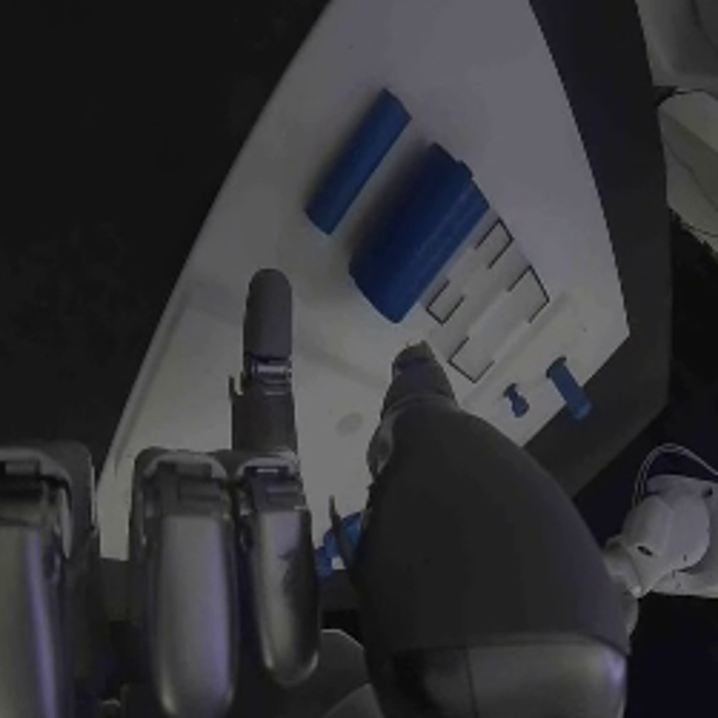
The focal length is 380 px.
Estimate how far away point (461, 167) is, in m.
0.134
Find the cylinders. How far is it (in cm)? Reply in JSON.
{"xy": [404, 210], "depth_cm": 14.7}
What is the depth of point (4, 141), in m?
0.096
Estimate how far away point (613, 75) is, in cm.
14.3
